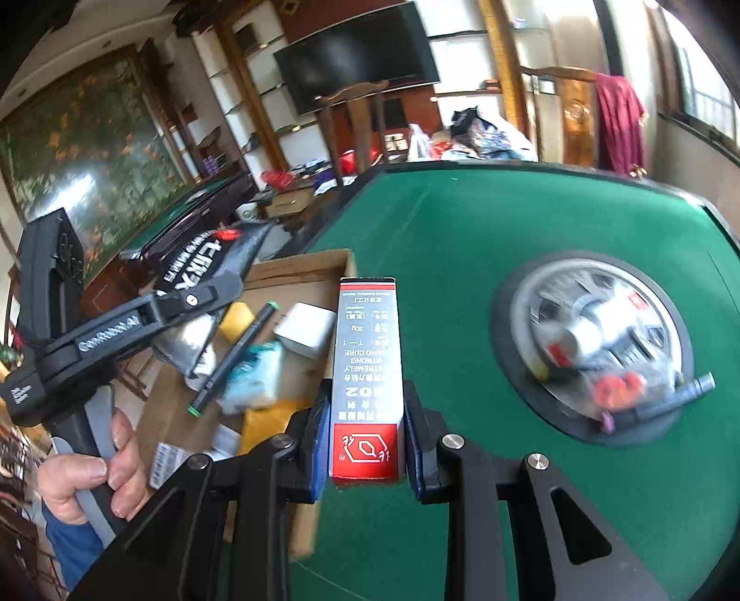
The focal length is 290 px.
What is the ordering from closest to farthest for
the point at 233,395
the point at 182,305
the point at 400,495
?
the point at 182,305 < the point at 400,495 < the point at 233,395

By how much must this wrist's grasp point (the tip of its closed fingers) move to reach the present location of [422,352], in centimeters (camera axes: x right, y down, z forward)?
(4.7, -0.3, 11.2)

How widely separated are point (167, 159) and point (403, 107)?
2.512 meters

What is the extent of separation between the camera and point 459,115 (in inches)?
57.14

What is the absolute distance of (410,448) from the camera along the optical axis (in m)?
0.082

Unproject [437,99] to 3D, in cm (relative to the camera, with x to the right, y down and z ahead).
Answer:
(51.8, -157.3, 161.7)

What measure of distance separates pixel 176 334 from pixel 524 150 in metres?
1.955

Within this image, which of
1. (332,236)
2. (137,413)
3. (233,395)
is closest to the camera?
(233,395)

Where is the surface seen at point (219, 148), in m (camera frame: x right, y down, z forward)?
(-1.743, -1.963, 2.640)

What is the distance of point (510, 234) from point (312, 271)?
0.835 feet

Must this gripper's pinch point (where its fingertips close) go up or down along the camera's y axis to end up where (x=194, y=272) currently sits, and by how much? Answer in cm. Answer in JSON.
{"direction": "up", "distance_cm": 6.4}

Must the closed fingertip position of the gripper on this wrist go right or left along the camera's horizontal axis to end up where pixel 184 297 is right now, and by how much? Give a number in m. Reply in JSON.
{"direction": "left", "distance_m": 0.101}

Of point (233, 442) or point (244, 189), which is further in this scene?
point (244, 189)

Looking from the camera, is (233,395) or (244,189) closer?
(233,395)

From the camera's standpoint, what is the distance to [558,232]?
29.7 cm

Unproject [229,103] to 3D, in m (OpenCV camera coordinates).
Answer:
(-1.391, -2.132, 2.053)

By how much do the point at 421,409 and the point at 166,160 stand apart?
3.501m

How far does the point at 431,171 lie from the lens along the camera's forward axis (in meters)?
0.540

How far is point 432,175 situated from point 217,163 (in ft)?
10.525

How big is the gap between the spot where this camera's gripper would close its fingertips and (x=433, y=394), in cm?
9.9

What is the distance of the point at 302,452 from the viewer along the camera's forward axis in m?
0.074

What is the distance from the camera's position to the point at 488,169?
485mm

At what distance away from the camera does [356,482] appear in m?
0.088

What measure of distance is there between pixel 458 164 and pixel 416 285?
384 mm

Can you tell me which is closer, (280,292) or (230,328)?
(230,328)

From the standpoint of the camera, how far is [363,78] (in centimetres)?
156.7

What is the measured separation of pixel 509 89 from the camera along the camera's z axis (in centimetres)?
129.1
